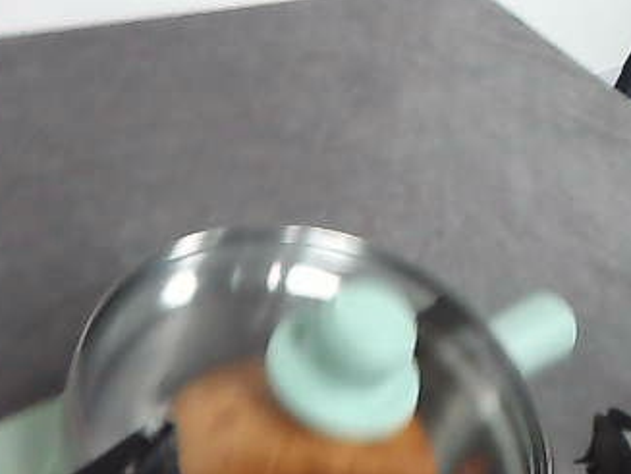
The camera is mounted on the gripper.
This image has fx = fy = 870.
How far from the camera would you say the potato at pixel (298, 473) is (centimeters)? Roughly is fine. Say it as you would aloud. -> twenty-seven centimetres
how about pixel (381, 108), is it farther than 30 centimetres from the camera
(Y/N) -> Y
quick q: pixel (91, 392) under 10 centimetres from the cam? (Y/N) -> N
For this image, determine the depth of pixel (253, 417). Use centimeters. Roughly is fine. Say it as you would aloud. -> twenty-eight centimetres
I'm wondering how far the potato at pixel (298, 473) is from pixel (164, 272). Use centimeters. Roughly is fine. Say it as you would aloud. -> eight centimetres
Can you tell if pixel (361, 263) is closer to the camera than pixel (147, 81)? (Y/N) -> Y
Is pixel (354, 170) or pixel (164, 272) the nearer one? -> pixel (164, 272)
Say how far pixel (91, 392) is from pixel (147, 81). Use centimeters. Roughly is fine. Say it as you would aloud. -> thirty-nine centimetres
